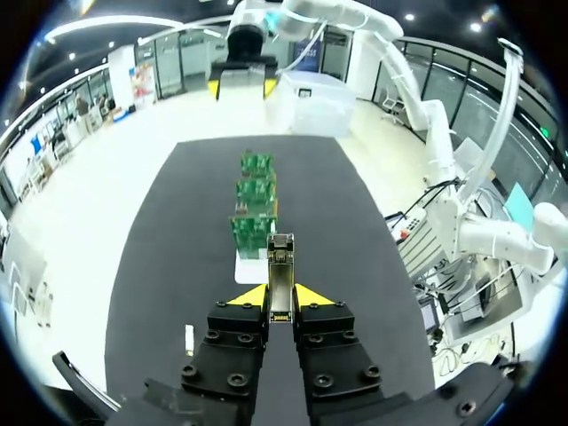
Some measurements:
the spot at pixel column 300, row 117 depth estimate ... 7.2 feet
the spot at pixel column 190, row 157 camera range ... 2.0 feet
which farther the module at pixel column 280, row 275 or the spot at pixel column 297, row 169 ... The spot at pixel column 297, row 169
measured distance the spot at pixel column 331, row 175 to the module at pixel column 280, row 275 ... 1.7 feet
